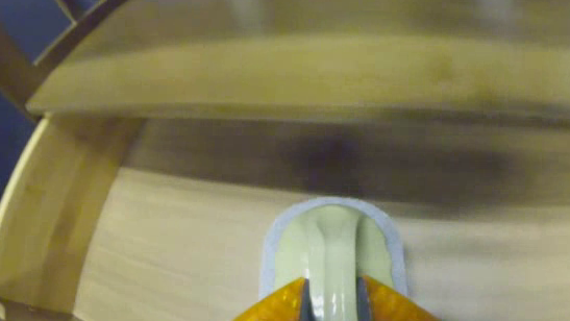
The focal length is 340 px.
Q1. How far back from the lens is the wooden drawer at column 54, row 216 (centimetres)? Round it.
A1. ~23 centimetres.

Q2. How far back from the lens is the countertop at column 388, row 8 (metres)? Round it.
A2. ~0.16 metres.

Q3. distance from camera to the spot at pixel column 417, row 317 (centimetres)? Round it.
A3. ~10 centimetres.

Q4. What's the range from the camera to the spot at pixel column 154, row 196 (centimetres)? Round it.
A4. ~27 centimetres.

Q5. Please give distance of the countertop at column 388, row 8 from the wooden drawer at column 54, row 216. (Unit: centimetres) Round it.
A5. ~31 centimetres.

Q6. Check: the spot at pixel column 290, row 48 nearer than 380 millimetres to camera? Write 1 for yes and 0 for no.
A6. 1

